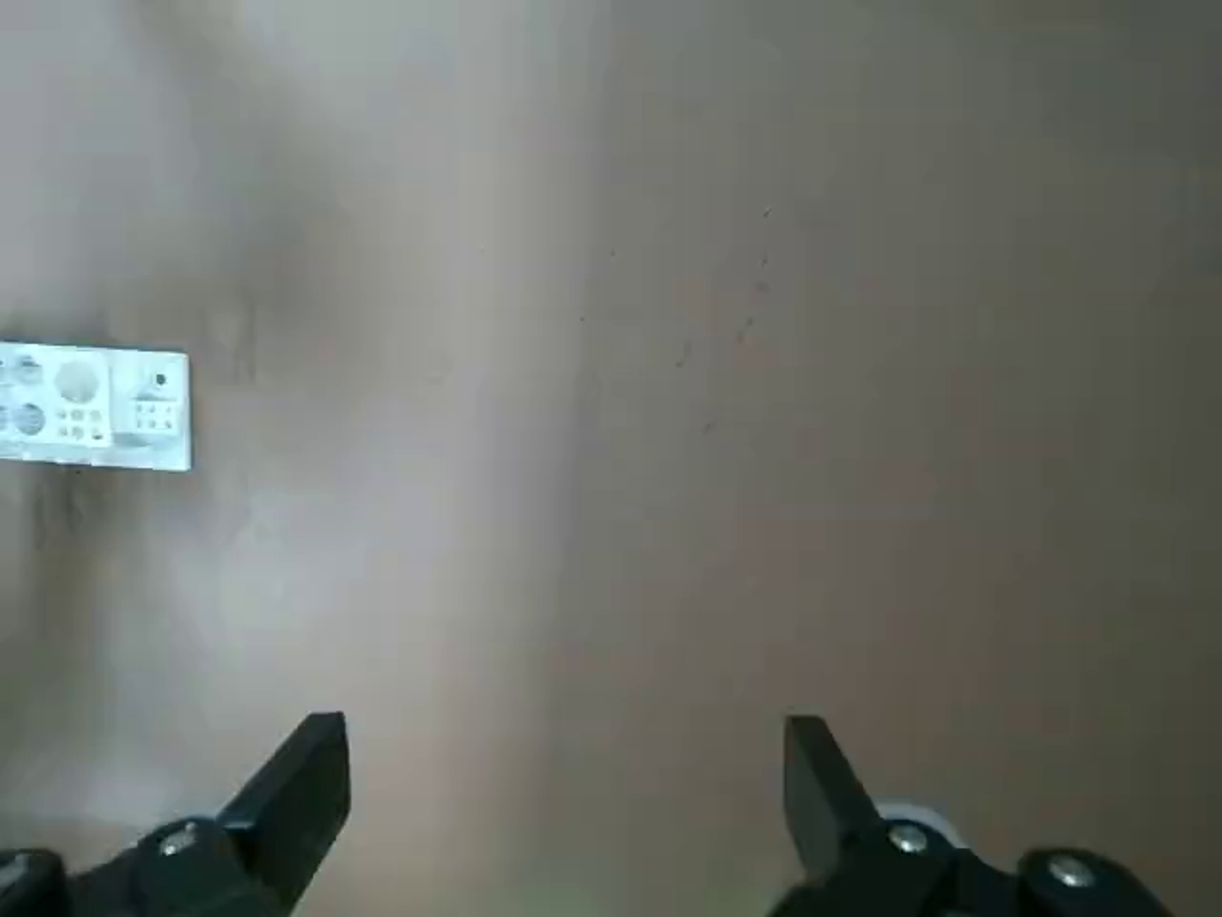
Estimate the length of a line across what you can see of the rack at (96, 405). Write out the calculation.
True size ≈ 10.0 cm
Edges: (92, 464), (99, 348)
Apparent size = √((99 - 92)² + (464 - 348)²) = 116 px
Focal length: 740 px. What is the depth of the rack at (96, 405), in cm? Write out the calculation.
Depth = focal length · true size / apparent size = 740 · 10.0 / 116 = 63.8 cm
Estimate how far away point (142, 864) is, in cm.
9.1
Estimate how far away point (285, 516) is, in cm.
62.9
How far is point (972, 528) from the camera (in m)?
0.592
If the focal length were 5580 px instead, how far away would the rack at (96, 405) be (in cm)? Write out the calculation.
Depth = focal length · true size / apparent size = 5580 · 10.0 / 116 = 481.0 cm
